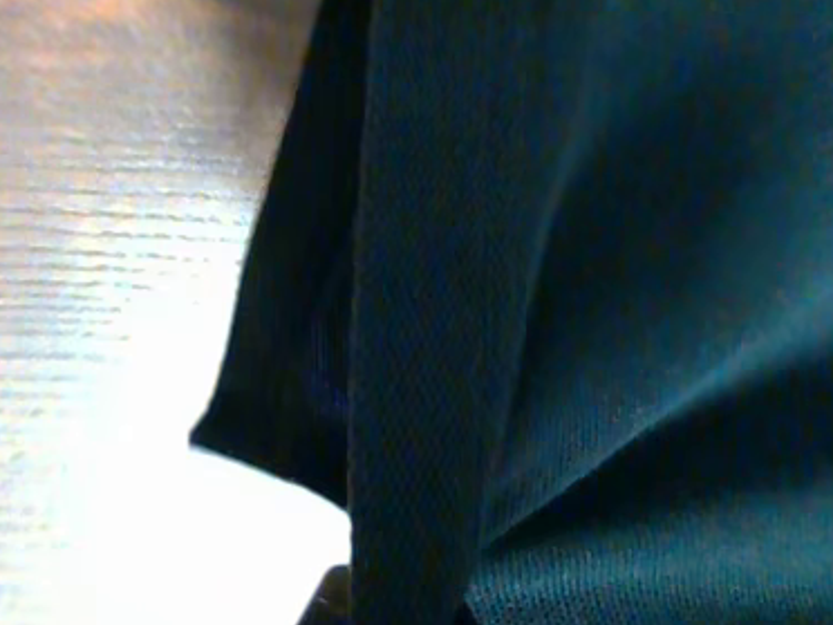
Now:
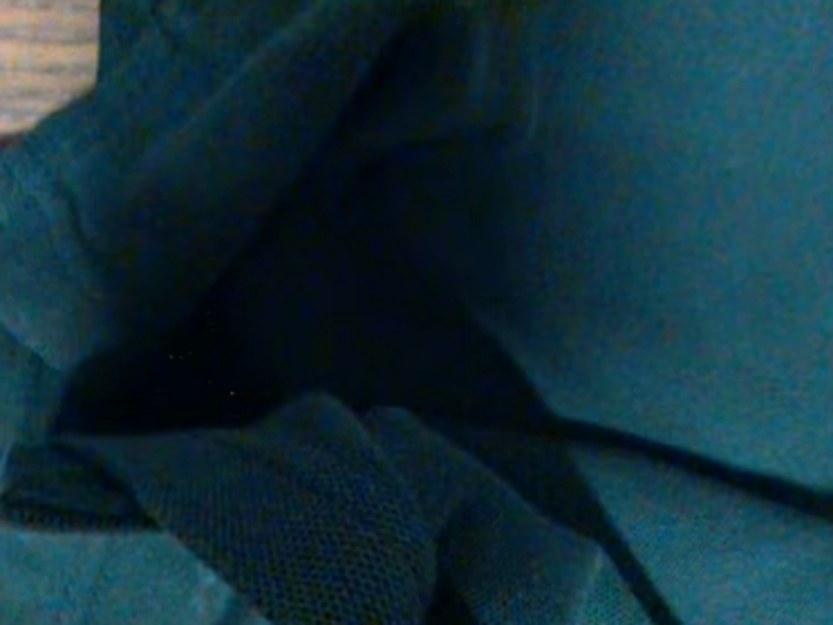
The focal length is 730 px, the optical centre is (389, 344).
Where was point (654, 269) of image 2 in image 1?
out of view
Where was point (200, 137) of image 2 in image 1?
out of view
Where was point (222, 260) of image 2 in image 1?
out of view
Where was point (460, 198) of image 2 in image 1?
out of view
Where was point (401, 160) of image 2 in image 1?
out of view
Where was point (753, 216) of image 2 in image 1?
out of view
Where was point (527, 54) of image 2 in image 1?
out of view
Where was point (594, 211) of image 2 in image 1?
out of view
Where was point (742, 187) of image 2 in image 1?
out of view
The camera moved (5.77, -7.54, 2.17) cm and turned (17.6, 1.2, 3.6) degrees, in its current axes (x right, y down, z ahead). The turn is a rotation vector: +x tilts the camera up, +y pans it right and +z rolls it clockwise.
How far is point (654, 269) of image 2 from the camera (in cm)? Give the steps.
Match in image 1: out of view, so can't triangulate
Depth ≈ 15.5 cm
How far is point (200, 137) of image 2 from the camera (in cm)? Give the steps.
Match in image 1: out of view, so can't triangulate
Depth ≈ 13.7 cm
